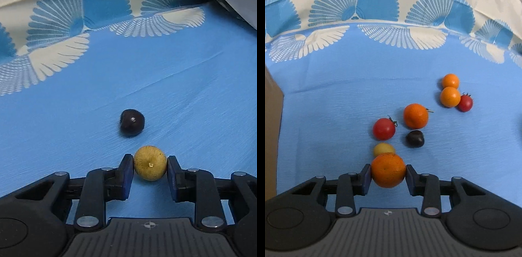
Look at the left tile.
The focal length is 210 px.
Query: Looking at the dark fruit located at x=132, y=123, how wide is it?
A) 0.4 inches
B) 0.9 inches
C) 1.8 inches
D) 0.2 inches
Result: B
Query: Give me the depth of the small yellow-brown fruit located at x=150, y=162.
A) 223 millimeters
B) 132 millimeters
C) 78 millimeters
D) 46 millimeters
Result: B
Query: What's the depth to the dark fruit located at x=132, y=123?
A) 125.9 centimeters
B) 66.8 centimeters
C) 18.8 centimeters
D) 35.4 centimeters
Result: C
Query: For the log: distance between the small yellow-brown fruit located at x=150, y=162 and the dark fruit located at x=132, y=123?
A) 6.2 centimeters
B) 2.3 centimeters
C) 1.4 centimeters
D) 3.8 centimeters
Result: A
